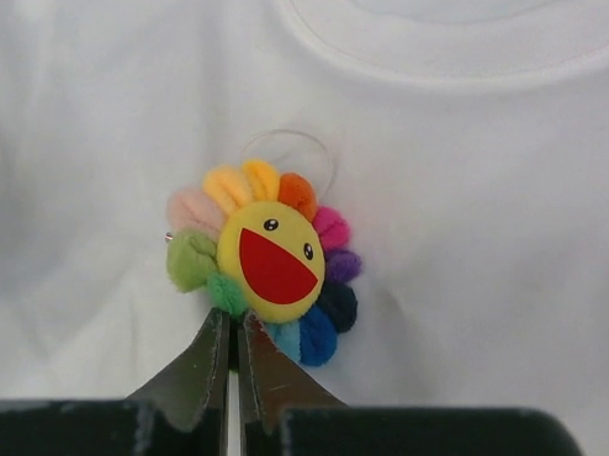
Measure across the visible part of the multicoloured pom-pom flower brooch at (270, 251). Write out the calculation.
Real span ≈ 7.1 cm
Edge pixels: (176, 193), (356, 304)
Span in the image = √((356 - 176)² + (304 - 193)²) = 211 px
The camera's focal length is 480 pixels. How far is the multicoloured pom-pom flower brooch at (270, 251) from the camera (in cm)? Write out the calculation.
Depth = focal length × real span / span in the image = 480 × 7.1 / 211 = 16.2 cm
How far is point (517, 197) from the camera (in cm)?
16.0
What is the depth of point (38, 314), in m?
0.20
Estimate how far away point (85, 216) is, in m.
0.21
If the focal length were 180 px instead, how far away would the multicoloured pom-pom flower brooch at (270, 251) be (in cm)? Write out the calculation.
Depth = focal length × real span / span in the image = 180 × 7.1 / 211 = 6.1 cm
